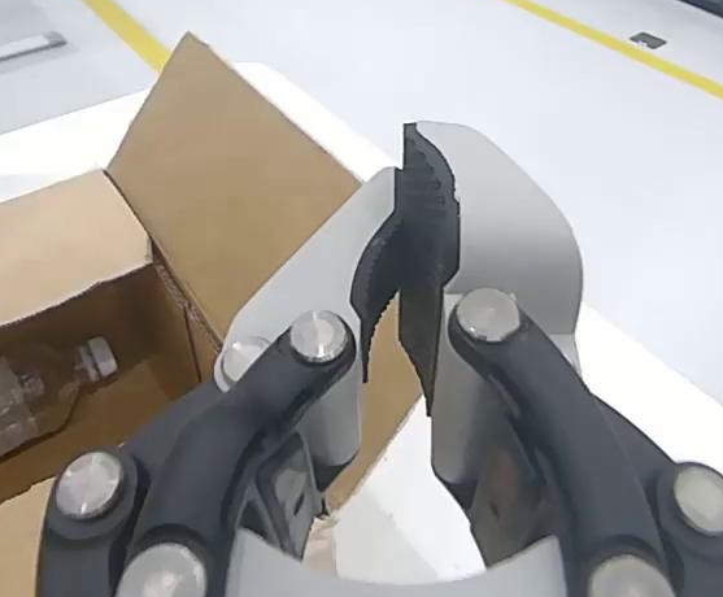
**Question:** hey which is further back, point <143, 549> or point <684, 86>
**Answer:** point <684, 86>

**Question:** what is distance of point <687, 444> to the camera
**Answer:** 0.490 m

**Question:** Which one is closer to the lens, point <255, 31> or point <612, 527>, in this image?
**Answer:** point <612, 527>

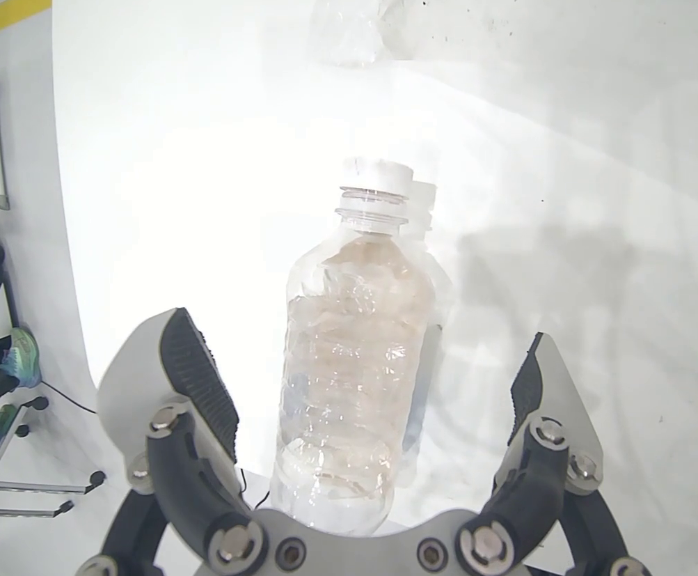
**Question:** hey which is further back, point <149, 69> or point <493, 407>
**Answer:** point <149, 69>

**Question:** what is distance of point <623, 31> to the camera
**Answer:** 0.131 m

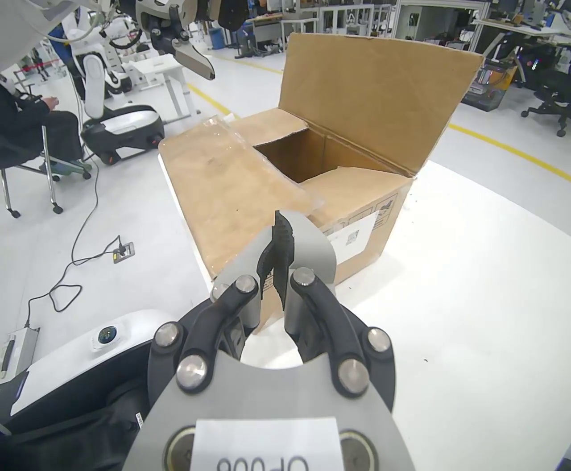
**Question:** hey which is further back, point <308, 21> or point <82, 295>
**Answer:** point <308, 21>

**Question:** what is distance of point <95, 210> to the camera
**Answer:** 1.452 m

